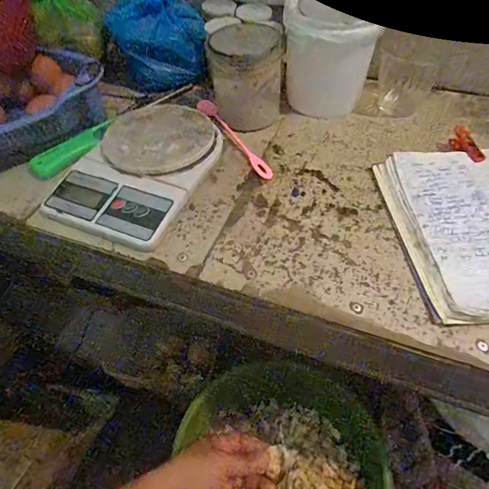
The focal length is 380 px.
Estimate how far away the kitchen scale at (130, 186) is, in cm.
45.1
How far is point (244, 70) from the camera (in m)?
0.458
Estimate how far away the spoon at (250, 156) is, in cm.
49.5
